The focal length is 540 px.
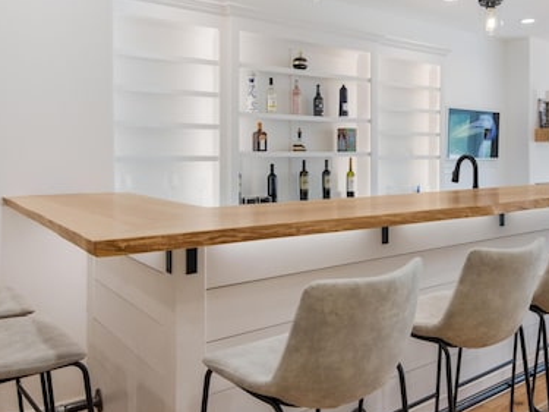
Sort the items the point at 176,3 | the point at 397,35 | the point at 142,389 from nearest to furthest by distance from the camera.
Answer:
the point at 142,389 < the point at 176,3 < the point at 397,35

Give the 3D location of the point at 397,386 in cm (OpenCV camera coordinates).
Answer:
(54, 78, 241)

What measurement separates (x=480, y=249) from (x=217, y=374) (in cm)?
90

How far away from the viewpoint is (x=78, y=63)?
2718 mm

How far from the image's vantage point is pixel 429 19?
212 inches

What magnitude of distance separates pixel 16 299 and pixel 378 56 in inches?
139

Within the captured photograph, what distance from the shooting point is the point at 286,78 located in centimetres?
453

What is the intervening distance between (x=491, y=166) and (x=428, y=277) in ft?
14.4

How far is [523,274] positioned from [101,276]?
5.52 ft

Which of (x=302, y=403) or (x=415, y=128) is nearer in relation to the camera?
(x=302, y=403)

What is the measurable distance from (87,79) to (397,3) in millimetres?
3232

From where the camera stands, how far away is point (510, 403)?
264 centimetres

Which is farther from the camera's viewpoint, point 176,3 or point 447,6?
point 447,6

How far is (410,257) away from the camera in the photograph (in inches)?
92.4

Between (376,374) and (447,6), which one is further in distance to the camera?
(447,6)

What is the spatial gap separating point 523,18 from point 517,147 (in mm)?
1680

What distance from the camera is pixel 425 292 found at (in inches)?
96.6

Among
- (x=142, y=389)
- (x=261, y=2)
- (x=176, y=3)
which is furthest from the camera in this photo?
(x=261, y=2)

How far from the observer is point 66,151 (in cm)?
272

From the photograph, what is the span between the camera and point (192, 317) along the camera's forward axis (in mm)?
1823

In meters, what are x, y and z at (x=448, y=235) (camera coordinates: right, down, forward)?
(0.81, 0.14, 2.48)

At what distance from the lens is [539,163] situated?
6.37 meters

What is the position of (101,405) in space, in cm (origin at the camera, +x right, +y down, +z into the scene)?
(-72, 83, 250)
